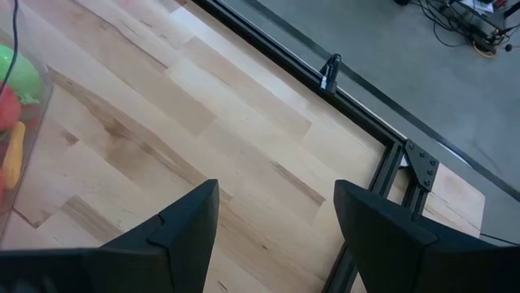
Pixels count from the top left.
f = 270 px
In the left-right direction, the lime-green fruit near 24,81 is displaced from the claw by 27.9 centimetres left.
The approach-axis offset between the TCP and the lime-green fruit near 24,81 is 20.9 centimetres.
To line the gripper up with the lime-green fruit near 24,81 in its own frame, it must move 1.7 centimetres up.
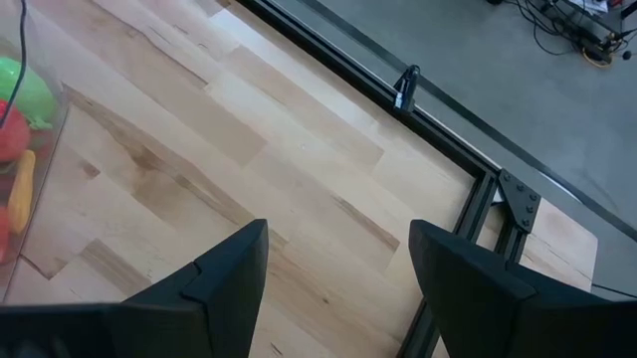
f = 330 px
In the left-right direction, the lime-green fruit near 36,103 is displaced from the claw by 27.1 centimetres left.
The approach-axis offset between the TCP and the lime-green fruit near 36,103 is 20.5 centimetres.
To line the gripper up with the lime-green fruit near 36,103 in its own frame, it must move 1.4 centimetres up.
